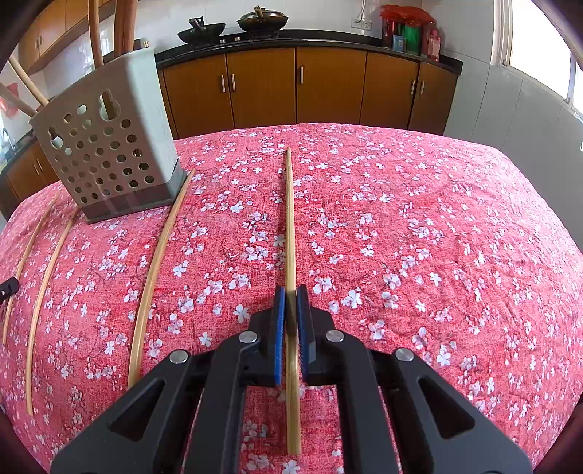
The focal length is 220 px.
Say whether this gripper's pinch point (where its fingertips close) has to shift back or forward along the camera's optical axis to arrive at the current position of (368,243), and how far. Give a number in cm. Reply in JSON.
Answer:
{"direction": "forward", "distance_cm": 3.1}

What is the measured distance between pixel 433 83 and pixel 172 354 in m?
1.79

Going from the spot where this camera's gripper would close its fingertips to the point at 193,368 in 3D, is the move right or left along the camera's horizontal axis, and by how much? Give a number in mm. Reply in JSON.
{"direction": "left", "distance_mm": 35}

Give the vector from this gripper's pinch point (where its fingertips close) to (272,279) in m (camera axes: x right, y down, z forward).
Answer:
(-0.013, -0.010, 0.013)

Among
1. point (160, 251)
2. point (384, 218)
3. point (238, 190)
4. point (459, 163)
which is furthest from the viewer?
point (459, 163)

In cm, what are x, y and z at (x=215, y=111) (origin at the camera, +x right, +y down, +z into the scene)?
(-46.0, -75.9, 115.9)

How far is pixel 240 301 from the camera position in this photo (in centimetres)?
13.2

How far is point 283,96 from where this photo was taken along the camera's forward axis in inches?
45.30

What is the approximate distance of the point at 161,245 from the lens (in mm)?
157

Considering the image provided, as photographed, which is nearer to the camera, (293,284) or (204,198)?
(293,284)

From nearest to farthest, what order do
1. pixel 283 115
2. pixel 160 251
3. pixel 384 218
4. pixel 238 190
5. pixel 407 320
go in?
pixel 407 320 → pixel 160 251 → pixel 384 218 → pixel 238 190 → pixel 283 115

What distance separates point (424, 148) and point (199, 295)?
1.126 ft

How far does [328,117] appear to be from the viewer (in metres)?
1.28

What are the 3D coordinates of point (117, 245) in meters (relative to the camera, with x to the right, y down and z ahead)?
(-0.156, 0.007, 0.158)

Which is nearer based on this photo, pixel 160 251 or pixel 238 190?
pixel 160 251

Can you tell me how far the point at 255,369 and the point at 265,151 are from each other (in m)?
0.24

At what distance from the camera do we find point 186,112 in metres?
1.12

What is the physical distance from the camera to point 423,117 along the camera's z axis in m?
1.27

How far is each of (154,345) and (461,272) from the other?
0.731 ft

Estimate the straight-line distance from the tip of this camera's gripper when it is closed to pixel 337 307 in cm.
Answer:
2.7

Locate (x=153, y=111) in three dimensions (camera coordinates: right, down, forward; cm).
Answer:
(-11.4, -10.4, 13.9)

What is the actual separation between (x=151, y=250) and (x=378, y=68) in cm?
149.6

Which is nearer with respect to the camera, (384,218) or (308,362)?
(308,362)

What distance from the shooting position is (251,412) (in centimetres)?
8.8

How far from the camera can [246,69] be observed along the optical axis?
3.245 feet

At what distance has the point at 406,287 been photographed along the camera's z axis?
0.13 m

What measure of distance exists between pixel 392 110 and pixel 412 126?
221mm
